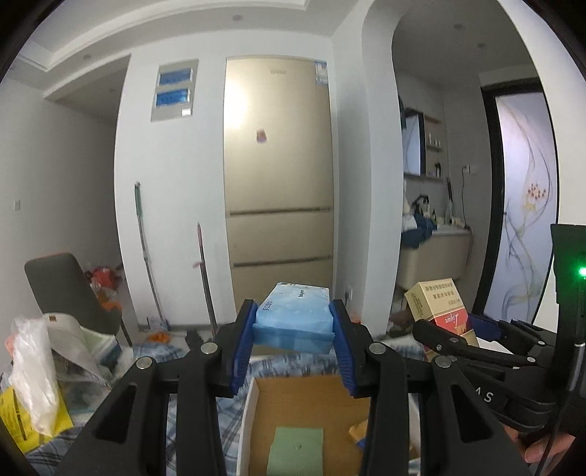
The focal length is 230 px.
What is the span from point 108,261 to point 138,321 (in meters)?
1.741

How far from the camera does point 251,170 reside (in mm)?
968

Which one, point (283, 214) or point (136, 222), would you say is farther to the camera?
point (136, 222)

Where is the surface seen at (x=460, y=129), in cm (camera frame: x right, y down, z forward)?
(159.0, -111.8, 146.8)

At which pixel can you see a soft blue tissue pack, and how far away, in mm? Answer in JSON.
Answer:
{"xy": [295, 318], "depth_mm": 111}

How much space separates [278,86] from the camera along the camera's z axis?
0.884 metres

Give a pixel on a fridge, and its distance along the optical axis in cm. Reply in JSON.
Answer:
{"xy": [278, 183], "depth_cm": 100.6}

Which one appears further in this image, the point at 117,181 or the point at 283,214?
the point at 117,181

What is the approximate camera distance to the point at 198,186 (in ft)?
4.563

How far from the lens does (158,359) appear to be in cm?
33.0

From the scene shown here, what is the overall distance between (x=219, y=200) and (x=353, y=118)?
1.051 meters

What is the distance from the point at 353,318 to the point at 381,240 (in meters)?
0.563

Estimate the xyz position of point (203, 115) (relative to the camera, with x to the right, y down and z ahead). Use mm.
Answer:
(-619, -903, 1273)

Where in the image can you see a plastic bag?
(33, 376)

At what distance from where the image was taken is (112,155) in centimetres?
242.3

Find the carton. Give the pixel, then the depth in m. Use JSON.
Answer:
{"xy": [440, 308], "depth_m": 0.149}

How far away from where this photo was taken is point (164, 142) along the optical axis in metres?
1.261

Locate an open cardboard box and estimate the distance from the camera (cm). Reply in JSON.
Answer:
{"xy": [311, 398], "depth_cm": 31.1}

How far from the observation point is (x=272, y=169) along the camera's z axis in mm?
985

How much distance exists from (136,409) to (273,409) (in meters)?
0.323

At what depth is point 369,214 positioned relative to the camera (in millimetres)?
1237

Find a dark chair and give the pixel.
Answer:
[62,290]

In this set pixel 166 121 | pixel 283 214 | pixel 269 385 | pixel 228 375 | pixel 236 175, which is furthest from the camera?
pixel 166 121
